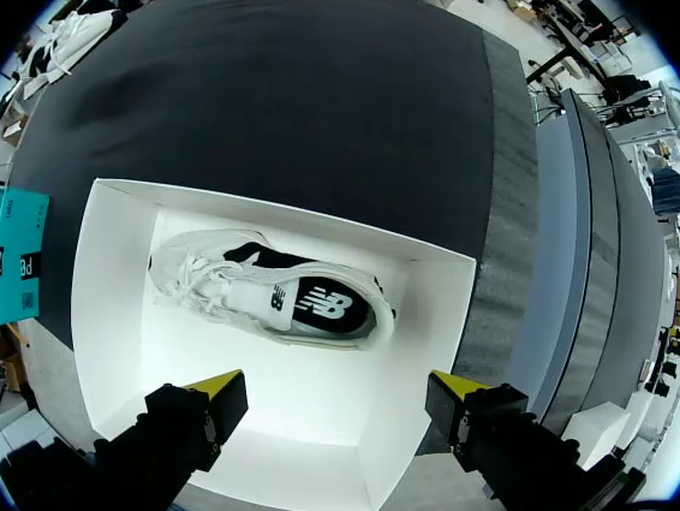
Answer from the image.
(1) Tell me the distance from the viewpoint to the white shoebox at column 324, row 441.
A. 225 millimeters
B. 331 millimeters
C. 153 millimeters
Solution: B.
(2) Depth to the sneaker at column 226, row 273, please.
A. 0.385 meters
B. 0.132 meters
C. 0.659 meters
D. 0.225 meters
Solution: D.
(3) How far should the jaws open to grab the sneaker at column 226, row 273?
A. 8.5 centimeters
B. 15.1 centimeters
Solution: A.
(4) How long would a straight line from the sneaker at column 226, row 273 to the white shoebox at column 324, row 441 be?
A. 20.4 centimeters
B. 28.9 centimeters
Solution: B.
